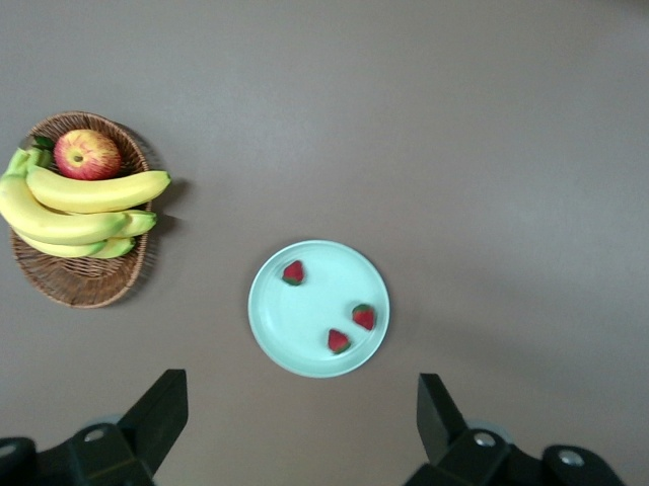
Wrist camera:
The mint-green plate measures 198mm across.
